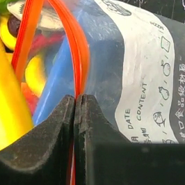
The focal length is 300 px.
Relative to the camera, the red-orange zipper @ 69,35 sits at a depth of 0.157 metres.
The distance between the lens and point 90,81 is 0.158 metres.
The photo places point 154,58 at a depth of 0.203 metres.
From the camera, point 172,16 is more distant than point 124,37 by 0.231 metres.
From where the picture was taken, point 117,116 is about 0.177 metres away.
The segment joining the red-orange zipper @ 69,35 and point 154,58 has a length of 0.071 metres.
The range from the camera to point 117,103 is 0.176 metres.
